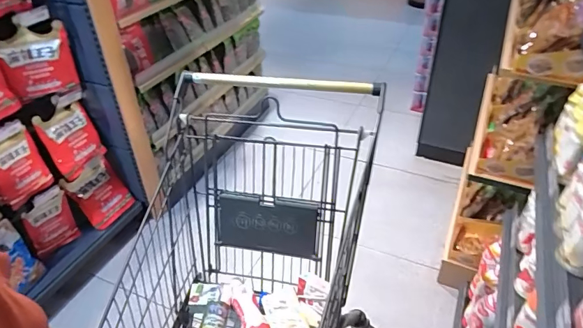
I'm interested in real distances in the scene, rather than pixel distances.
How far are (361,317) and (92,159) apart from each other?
1250 millimetres

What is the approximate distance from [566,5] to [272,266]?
1017 mm

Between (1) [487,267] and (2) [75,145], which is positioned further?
(2) [75,145]

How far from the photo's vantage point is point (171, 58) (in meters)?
1.84

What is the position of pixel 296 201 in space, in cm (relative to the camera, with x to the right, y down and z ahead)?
(1.3, 9.2, 100.4)

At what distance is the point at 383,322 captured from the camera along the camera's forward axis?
5.371 feet

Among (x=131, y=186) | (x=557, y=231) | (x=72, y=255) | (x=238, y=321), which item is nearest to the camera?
(x=557, y=231)

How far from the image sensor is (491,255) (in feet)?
4.27

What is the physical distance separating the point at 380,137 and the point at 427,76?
49.5 centimetres

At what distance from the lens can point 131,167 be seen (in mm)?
1858

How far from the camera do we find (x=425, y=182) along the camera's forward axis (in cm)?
218.8

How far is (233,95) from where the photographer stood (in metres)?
2.54

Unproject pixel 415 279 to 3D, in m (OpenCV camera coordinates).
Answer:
(0.525, 0.489, 1.733)

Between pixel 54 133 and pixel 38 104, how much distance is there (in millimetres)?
119

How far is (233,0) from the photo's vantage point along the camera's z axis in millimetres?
2052

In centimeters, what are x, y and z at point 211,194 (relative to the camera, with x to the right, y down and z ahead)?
(-21.1, 8.0, 108.0)

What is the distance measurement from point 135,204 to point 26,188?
587 millimetres

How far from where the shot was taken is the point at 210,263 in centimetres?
114.6

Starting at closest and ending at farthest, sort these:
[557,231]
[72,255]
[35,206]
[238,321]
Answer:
[557,231] → [238,321] → [35,206] → [72,255]

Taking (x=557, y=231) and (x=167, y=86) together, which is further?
(x=167, y=86)

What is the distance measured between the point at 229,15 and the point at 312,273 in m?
1.61

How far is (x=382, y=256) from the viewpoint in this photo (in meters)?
1.85

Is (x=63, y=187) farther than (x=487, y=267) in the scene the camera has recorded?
Yes
